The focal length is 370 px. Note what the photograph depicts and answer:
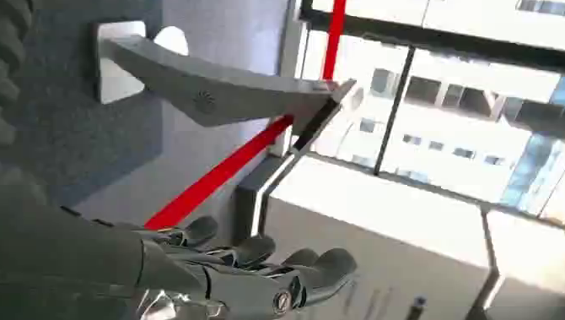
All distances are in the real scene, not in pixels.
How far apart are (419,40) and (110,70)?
2.177 metres

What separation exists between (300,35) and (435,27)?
0.978m

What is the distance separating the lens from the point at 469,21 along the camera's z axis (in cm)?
256.8

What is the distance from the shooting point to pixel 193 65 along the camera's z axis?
1281 millimetres

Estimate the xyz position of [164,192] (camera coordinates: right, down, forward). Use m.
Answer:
(-0.640, 0.179, 1.941)

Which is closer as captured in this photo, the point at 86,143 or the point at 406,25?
the point at 86,143

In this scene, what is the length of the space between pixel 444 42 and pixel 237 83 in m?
2.026

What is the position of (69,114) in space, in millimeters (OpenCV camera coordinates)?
(-787, -168, 1293)

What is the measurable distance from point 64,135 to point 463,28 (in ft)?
8.409

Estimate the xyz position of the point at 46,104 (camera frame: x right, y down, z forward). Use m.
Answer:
(-0.816, -0.193, 1.203)

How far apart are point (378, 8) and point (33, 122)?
2453mm

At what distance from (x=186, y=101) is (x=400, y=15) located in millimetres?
2076

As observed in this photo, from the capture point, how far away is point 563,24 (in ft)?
7.793

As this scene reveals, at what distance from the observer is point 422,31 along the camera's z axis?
2666 millimetres

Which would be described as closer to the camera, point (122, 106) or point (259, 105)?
point (259, 105)

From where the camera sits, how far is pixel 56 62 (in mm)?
1200

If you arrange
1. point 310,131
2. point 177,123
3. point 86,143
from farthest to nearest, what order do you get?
1. point 177,123
2. point 86,143
3. point 310,131

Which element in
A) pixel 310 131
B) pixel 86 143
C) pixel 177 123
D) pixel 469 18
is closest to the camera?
pixel 310 131

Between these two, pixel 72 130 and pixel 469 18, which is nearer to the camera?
pixel 72 130

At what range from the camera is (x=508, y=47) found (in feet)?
8.154

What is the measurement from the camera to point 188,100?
1265 millimetres

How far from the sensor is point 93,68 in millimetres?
1343

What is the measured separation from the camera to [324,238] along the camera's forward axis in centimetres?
255.5
